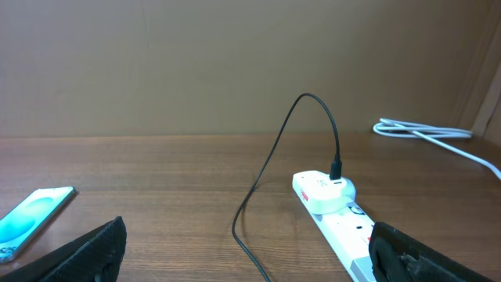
Prompt: How far is the phone at <23, 222> from the end of the gripper fingers in cm? Round it.
Response: 42

